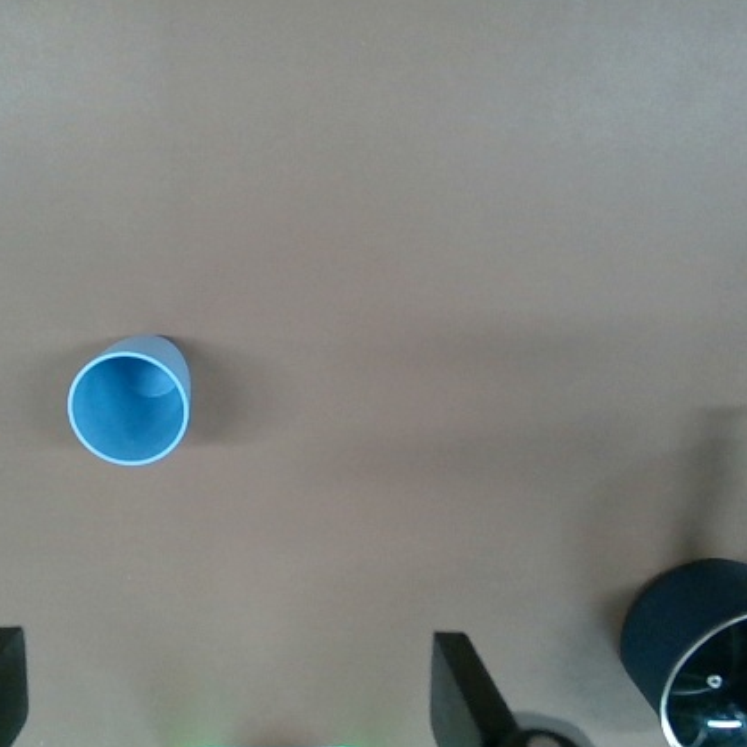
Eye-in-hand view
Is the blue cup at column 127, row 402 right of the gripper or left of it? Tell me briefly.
Going by the photo, left.
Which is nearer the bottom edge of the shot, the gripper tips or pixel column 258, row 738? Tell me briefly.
Pixel column 258, row 738 is closer to the bottom edge than the gripper tips.
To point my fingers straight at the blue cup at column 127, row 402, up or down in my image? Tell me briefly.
Up, in its own frame.
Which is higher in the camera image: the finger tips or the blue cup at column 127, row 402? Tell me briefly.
In the camera image, the blue cup at column 127, row 402 appears higher than the finger tips.
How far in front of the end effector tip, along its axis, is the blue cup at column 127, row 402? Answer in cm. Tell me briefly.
I'd say 37.7 cm.
